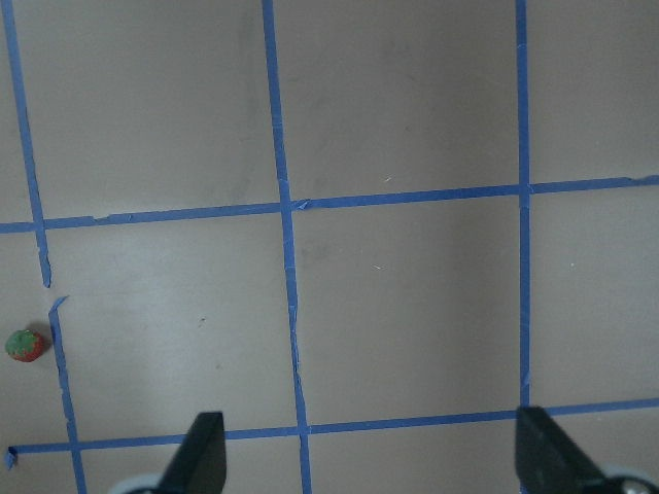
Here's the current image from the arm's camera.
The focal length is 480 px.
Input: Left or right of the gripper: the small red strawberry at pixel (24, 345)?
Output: left
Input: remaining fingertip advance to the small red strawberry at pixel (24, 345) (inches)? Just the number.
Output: 11.5
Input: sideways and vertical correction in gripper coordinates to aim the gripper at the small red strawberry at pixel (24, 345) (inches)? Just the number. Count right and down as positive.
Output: (-12.3, 2.6)
